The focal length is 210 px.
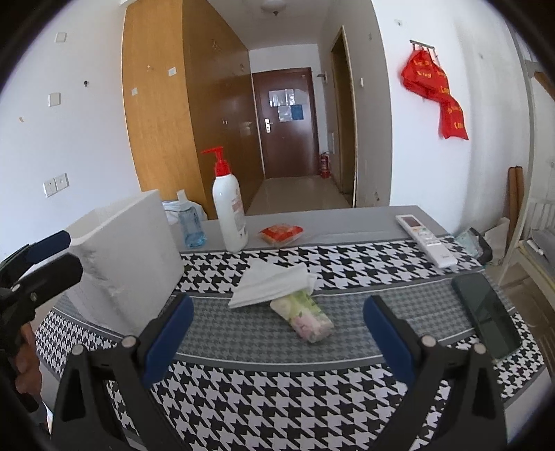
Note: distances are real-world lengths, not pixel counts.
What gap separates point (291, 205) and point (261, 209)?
36.8 centimetres

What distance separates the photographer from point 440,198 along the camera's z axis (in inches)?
46.37

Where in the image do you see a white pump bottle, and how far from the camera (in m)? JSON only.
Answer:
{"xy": [229, 215], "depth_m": 0.372}

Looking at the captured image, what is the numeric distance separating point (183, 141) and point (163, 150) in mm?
185

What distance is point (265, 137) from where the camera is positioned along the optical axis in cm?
348.3

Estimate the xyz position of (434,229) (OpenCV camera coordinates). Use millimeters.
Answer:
(359, -15, 391)

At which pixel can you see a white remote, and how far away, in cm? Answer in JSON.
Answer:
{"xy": [425, 239], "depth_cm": 33.0}

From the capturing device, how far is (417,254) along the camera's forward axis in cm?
32.7

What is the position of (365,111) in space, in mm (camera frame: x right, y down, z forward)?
(703, -996, 1383)

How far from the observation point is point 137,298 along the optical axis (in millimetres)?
232

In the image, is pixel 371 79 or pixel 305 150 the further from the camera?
pixel 305 150

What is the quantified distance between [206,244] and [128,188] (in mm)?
1345

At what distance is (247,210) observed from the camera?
260.1cm

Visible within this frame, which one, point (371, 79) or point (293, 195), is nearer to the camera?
point (371, 79)

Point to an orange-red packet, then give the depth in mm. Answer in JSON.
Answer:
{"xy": [281, 233], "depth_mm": 405}

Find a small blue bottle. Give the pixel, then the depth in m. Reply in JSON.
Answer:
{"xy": [190, 226], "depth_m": 0.424}

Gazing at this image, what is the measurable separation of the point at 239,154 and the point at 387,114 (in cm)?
171.5

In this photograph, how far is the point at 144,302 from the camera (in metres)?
0.245

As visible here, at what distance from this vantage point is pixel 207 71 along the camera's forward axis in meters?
1.330

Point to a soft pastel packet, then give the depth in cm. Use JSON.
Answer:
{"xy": [305, 317], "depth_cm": 21.8}

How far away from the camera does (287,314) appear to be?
0.234 m

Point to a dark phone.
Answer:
(489, 314)
